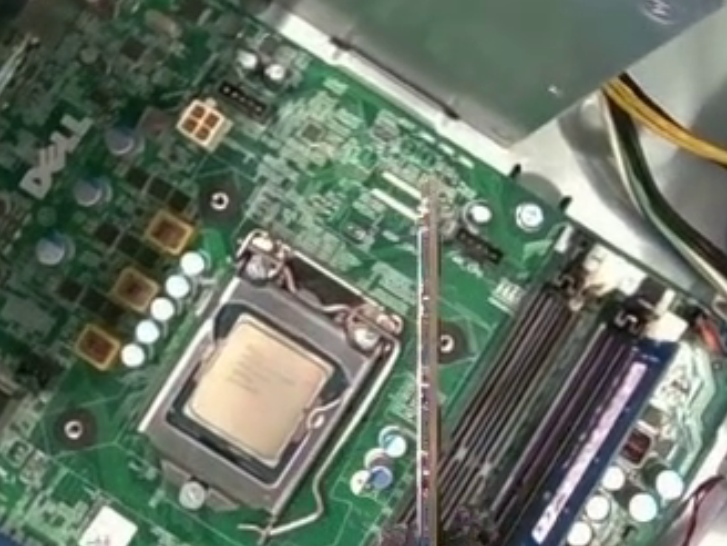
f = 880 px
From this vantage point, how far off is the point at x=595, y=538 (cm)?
24.6
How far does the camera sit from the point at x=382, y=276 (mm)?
251
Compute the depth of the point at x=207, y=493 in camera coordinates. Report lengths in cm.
24.7
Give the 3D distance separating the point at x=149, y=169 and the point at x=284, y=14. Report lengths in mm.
61
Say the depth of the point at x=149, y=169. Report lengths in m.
0.249
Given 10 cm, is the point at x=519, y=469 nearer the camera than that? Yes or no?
no
